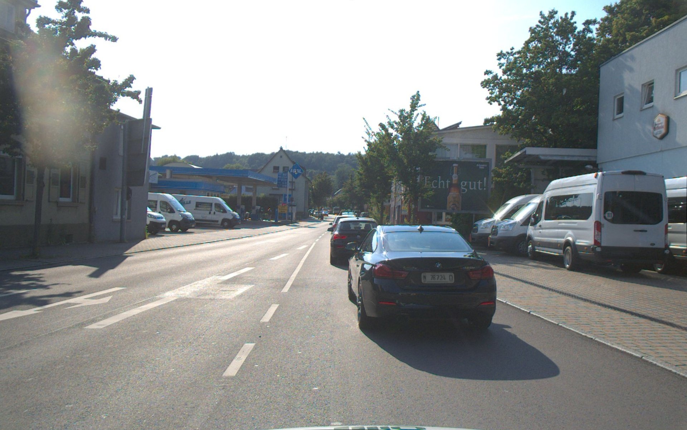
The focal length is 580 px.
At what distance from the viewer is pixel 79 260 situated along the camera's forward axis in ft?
59.8

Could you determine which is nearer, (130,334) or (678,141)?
(130,334)

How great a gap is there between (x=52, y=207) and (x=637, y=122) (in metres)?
23.5

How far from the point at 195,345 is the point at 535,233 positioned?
15.9 m

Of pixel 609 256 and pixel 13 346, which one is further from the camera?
pixel 609 256

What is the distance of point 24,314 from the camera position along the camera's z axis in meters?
8.90

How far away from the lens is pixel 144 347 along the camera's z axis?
674 centimetres

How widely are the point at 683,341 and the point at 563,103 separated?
22022 mm

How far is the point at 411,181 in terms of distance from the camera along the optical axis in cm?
3104

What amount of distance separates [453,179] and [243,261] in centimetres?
1537

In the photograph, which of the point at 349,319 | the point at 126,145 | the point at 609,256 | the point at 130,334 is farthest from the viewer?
the point at 126,145

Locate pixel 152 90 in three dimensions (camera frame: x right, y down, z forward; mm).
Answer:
(-8517, -4968, 24987)

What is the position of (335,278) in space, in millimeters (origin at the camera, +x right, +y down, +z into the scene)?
(-337, 1557, 14014)

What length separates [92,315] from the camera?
8822 millimetres

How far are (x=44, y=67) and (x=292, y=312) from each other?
12.9 m

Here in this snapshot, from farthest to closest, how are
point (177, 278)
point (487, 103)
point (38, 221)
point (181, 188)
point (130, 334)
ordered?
point (181, 188), point (487, 103), point (38, 221), point (177, 278), point (130, 334)

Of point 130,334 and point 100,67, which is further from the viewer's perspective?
point 100,67

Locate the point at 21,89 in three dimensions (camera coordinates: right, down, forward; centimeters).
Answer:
(-891, -316, 1570)

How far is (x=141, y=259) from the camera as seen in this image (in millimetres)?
19294

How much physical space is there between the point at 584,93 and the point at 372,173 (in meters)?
20.9

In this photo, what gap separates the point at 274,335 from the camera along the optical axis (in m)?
7.43

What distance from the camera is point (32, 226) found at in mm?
20826

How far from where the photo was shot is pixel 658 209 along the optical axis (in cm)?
1534
